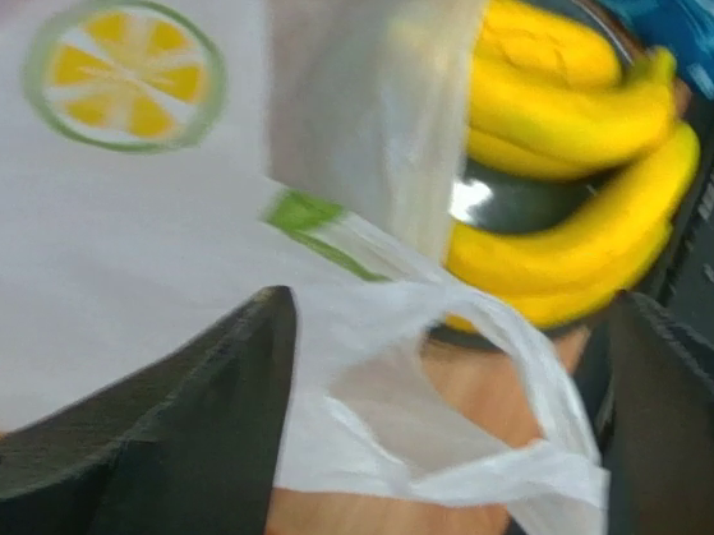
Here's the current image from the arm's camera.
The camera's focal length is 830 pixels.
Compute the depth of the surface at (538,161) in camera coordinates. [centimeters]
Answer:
That's 41.3 cm.
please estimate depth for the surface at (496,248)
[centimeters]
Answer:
37.7 cm, roughly.
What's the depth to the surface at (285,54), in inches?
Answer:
Looks like 16.3 in.
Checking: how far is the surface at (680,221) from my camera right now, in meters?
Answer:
The surface at (680,221) sits about 0.492 m away.
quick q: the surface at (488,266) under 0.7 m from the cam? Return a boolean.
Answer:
True
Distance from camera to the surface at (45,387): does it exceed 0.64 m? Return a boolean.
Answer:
False
